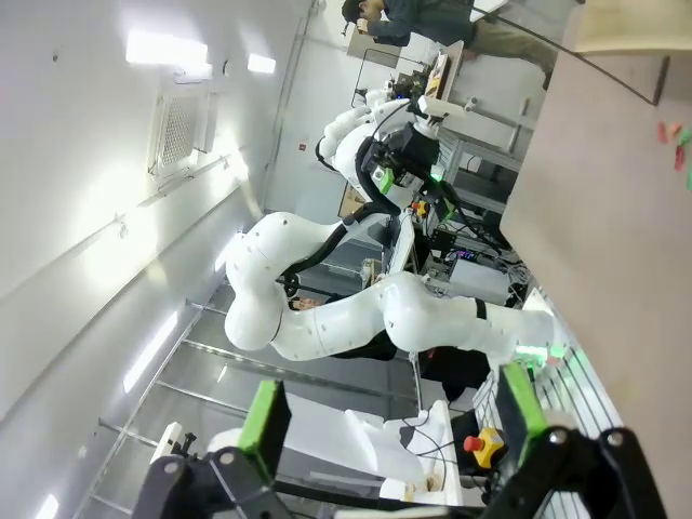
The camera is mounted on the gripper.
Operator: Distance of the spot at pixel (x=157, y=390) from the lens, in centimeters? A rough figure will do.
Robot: Its depth is about 293 cm.
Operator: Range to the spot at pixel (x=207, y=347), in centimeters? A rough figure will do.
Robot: Maybe 338 cm.
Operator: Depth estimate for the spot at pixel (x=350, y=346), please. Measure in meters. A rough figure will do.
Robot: Approximately 0.79 m.
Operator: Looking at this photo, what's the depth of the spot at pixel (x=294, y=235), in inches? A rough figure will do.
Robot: The spot at pixel (x=294, y=235) sits about 30 in away.
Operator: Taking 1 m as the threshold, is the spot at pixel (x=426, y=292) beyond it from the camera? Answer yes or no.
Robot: No
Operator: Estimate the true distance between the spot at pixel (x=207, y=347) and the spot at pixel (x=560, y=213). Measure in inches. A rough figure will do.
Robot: It's about 129 in.
